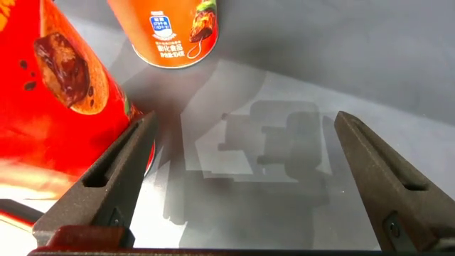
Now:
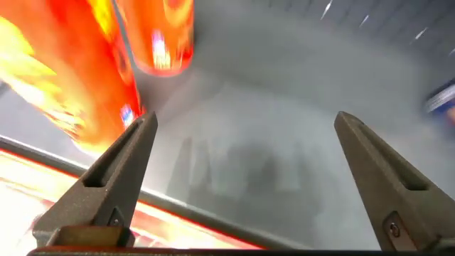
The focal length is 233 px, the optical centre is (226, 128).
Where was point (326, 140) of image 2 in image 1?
hidden
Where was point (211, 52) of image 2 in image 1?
hidden
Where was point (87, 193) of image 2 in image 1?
on the gripper
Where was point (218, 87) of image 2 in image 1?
[203, 71]
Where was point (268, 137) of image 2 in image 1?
[278, 151]
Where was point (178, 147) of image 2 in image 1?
hidden
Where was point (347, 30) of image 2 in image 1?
out of view
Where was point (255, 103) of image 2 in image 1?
[260, 94]
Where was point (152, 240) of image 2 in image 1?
out of view
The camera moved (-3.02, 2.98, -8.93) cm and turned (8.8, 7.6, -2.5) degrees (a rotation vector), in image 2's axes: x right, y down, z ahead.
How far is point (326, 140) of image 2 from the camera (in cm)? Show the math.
Match in image 1: hidden, so can't triangulate
Estimated depth ≈ 25.0 cm
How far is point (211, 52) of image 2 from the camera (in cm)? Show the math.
Match in image 1: hidden, so can't triangulate
Estimated depth ≈ 28.8 cm
